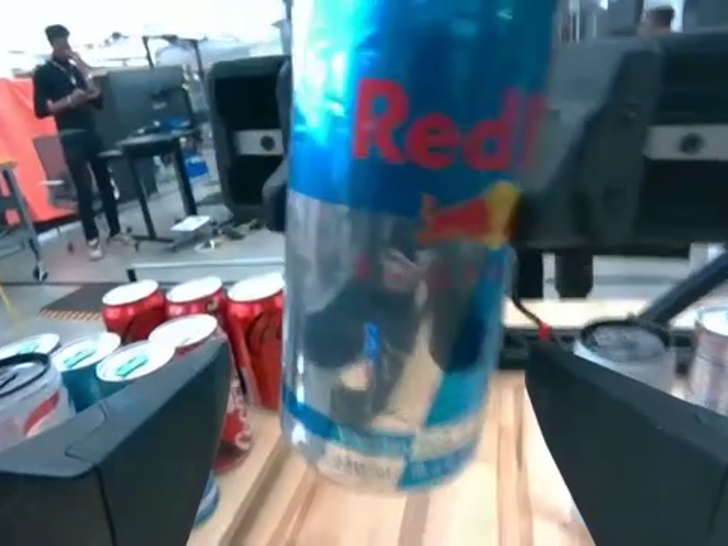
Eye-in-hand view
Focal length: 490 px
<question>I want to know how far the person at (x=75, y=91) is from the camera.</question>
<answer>3501 millimeters</answer>
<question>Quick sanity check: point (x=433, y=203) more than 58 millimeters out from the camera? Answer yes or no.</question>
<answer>yes</answer>
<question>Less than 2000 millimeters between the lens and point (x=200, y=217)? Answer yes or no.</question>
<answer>no</answer>
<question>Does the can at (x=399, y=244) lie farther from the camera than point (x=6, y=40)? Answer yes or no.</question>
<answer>no</answer>
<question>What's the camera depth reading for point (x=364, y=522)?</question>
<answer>398 millimeters</answer>
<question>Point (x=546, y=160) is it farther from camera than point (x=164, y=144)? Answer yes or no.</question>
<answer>no</answer>
